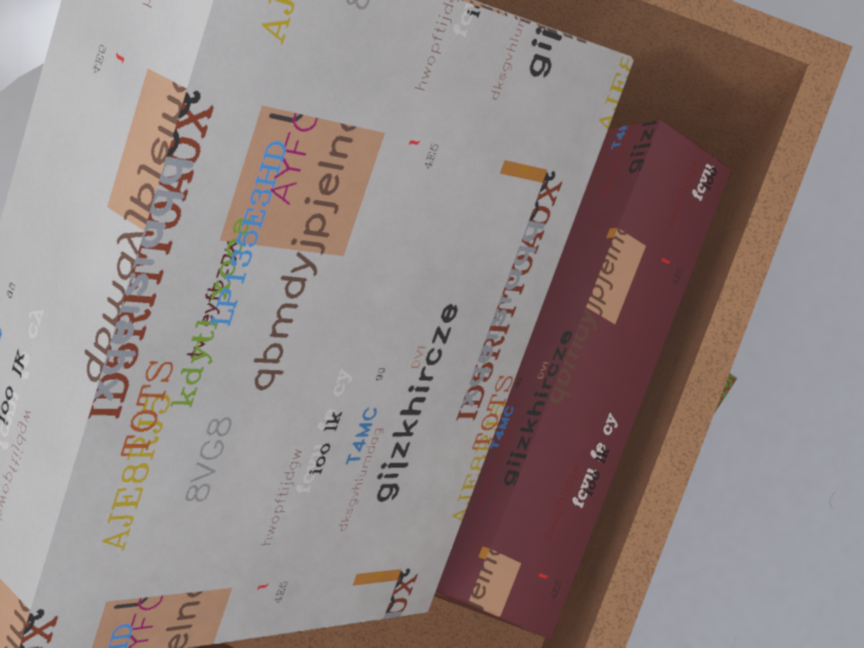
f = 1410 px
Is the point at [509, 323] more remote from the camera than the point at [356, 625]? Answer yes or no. No
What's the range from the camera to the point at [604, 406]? 49.8cm
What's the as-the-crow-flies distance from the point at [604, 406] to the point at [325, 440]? 12.6cm
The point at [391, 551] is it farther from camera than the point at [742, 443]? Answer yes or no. No
